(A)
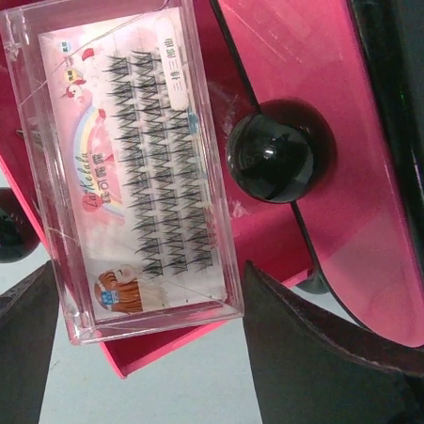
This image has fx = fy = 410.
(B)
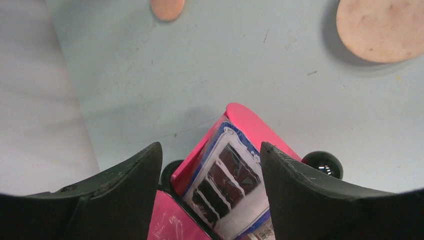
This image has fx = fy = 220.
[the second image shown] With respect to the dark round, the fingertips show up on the left side of the frame.
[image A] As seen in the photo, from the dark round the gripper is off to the right.
